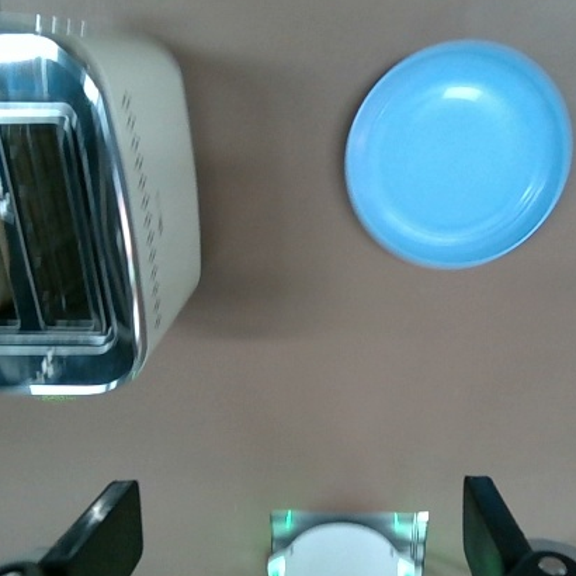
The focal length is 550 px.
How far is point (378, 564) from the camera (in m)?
0.65
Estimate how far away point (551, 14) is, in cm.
46.1
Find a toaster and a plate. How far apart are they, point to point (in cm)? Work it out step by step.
Toaster: at (72, 115), depth ≈ 32.1 cm
Plate: at (458, 151), depth ≈ 49.8 cm
Difference in the image plane ≈ 26.8 cm
Depth difference = 49.8 − 32.1 = 17.7 cm
Straight-line distance = √(difference in the image plane² + depth difference²) = √(26.8² + 17.7²) = 32.1 cm
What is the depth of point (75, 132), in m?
0.33
